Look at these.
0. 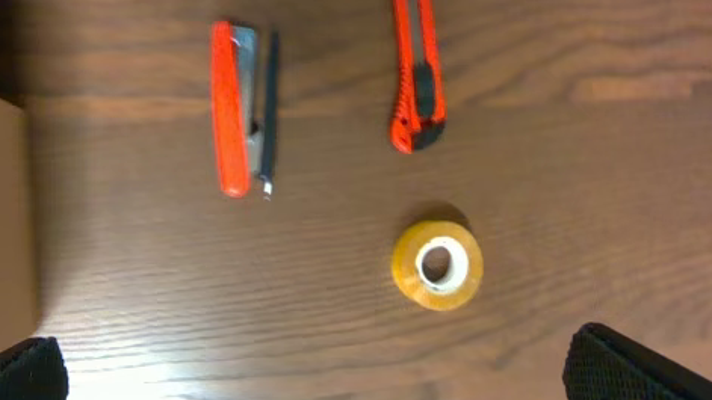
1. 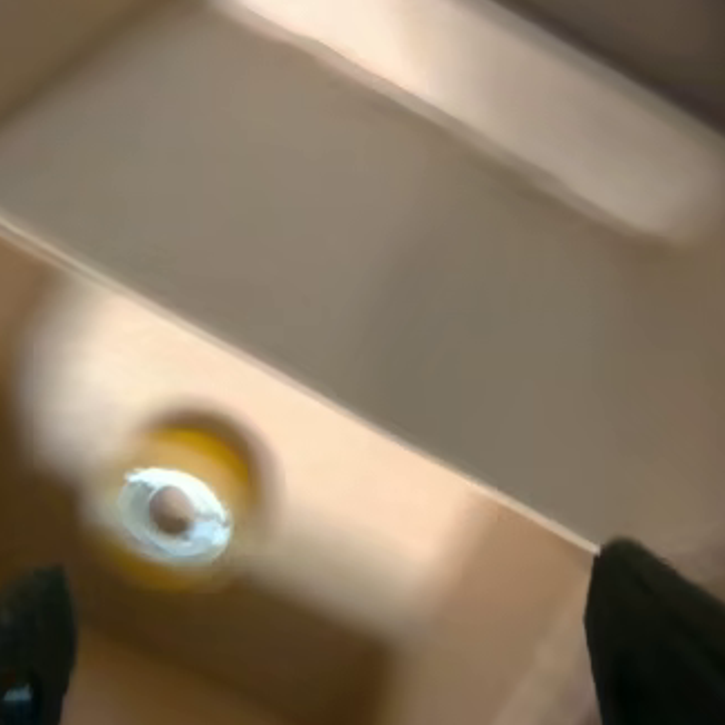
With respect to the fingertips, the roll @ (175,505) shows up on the left side of the frame.
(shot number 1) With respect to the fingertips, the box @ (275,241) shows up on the left side of the frame.
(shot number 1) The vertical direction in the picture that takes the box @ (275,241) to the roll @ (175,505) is down.
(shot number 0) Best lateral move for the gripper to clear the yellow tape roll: left.
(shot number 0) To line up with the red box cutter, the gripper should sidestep right.
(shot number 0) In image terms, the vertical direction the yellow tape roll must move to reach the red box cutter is up.
